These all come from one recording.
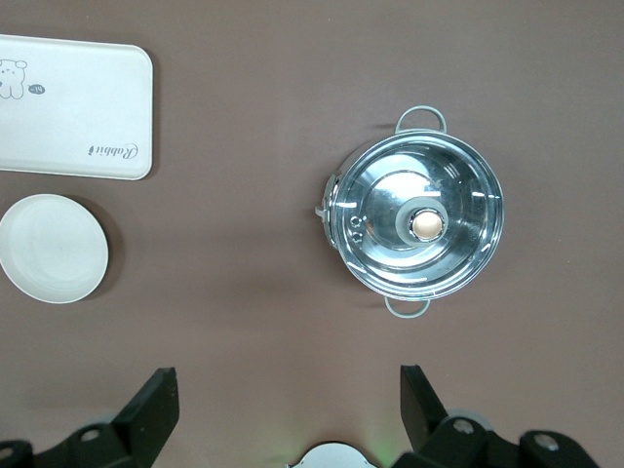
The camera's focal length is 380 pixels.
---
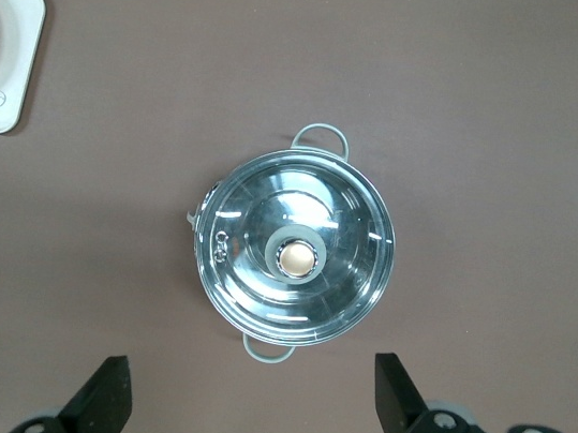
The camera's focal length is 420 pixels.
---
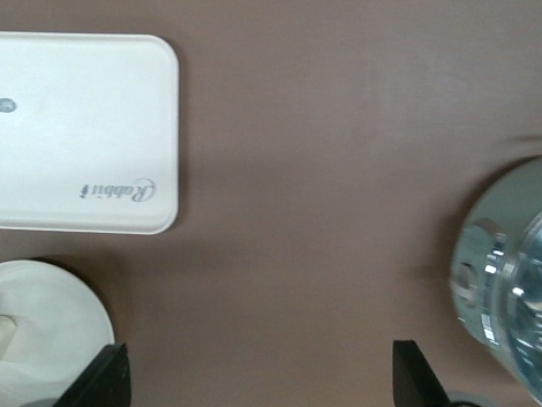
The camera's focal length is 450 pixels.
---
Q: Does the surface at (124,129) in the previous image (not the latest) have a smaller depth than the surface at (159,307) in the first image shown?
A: yes
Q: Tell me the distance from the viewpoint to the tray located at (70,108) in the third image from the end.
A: 64.0 cm
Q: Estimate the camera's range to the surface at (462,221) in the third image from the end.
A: 58.9 cm
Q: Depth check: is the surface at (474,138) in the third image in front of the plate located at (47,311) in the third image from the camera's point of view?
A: yes
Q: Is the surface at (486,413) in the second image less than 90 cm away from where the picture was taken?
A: yes
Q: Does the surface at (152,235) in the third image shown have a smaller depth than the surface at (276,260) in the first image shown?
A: yes
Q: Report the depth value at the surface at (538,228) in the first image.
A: 66.1 cm
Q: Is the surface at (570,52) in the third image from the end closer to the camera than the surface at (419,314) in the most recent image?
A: no
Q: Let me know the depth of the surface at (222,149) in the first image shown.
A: 65.0 cm
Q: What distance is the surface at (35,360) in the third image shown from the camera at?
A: 56.5 cm
